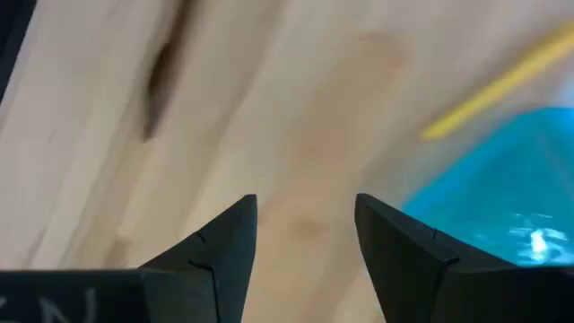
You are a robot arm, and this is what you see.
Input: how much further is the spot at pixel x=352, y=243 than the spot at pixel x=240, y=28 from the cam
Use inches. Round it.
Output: 1
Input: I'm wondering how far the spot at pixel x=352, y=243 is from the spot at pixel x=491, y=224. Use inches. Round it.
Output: 4
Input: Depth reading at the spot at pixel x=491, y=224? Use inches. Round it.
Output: 9
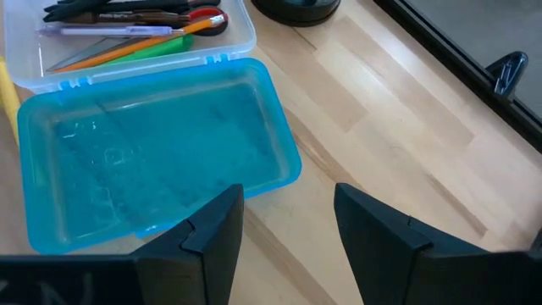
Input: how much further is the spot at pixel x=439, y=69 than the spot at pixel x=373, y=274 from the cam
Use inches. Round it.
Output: 11
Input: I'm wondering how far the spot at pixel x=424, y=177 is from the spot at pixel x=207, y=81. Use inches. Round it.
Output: 10
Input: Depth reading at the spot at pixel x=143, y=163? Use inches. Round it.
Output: 10
